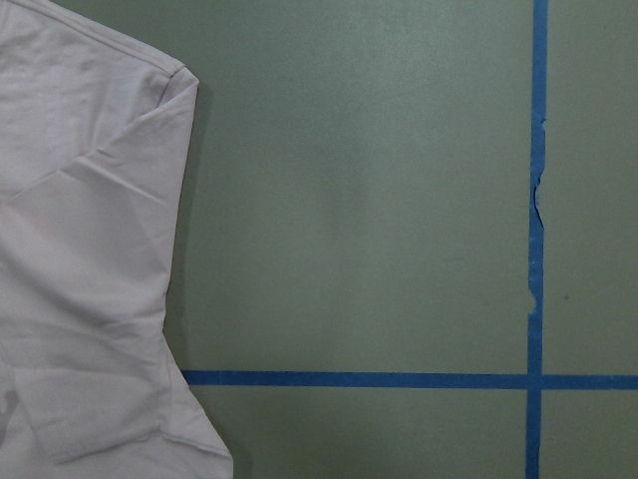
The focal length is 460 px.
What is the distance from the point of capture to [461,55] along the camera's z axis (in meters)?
0.31

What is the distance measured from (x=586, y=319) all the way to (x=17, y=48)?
42.2 centimetres

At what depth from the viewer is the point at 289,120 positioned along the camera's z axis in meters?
0.31

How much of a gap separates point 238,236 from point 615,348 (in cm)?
26.3

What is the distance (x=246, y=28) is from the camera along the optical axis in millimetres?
311

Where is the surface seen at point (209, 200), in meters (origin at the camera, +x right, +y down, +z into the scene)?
(-0.073, -0.025, 0.307)

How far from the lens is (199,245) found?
0.31 metres

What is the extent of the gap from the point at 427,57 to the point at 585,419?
265 millimetres

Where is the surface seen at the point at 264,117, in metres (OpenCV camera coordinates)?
(-0.037, -0.081, 0.309)

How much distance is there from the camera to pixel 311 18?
312 millimetres

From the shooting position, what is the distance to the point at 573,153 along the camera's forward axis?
0.31 m

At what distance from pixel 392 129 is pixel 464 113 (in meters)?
0.05

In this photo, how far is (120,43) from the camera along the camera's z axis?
30.9 cm

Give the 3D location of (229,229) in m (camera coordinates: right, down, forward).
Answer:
(-0.060, -0.006, 0.306)

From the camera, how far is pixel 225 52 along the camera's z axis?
0.31 metres

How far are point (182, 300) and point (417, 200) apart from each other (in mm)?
169

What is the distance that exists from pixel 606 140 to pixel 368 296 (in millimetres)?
194

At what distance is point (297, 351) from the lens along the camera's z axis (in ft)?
1.00
